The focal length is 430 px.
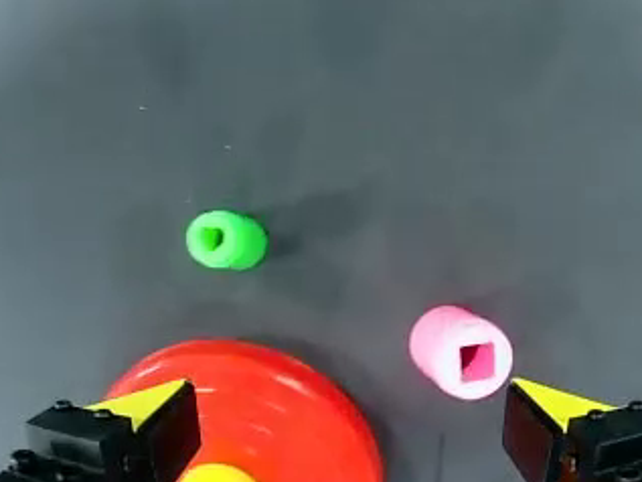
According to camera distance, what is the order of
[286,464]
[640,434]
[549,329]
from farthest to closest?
[549,329] → [286,464] → [640,434]

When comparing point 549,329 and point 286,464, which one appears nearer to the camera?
point 286,464

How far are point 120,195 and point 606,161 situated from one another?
0.970 feet

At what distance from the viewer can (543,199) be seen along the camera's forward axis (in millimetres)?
222

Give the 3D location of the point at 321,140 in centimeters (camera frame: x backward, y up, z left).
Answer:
(-22.9, 5.4, 0.1)

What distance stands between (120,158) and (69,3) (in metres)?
0.145

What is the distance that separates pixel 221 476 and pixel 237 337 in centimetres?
7.6

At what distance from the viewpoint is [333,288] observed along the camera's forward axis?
0.224 meters

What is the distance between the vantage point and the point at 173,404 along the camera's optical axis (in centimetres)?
9.1

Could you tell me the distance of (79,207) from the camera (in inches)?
9.13

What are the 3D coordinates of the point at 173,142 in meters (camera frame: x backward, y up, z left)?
(-0.232, 0.056, 0.086)

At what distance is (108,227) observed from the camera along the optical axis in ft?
0.756

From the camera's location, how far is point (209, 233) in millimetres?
180

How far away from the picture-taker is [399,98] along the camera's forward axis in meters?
0.229

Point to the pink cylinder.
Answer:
(460,351)

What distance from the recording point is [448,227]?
0.733 feet

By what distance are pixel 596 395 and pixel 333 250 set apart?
0.187 metres

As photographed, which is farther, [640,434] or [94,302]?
[94,302]
